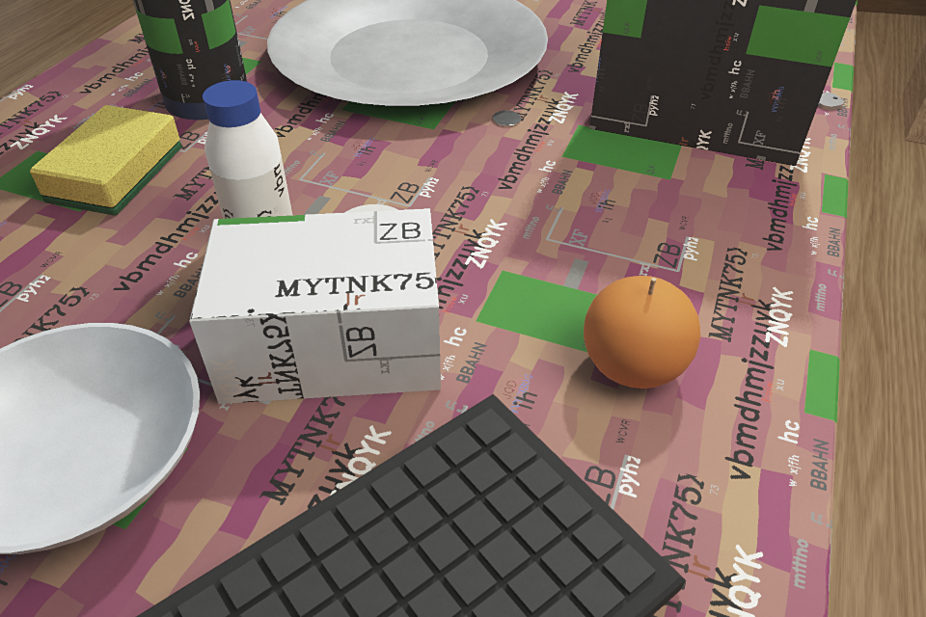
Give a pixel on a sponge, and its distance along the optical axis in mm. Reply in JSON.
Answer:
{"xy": [107, 160], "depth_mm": 526}

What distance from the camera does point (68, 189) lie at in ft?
1.711

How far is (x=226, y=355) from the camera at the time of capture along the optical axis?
15.17 inches

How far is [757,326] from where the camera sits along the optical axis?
0.455m

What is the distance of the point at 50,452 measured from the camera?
0.385 metres

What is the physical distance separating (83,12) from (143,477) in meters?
3.125

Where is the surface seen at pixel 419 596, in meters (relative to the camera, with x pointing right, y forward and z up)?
(-0.018, 0.320, -0.120)

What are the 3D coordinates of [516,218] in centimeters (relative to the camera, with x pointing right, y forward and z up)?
(3.7, 52.8, 6.2)

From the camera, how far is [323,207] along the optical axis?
536 mm

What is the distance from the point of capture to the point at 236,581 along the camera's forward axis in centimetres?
32.4

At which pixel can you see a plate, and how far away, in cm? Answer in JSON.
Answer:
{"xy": [406, 48], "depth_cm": 69.9}

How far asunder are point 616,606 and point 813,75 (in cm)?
39.3

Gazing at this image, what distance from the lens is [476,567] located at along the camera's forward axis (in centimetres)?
32.9

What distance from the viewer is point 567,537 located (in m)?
0.339

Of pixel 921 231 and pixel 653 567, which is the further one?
pixel 921 231

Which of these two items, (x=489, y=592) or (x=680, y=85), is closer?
(x=489, y=592)

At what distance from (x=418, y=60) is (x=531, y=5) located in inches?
6.59

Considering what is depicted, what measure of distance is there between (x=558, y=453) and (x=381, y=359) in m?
0.103

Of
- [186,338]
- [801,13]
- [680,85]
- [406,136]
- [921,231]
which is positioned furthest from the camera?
[921,231]
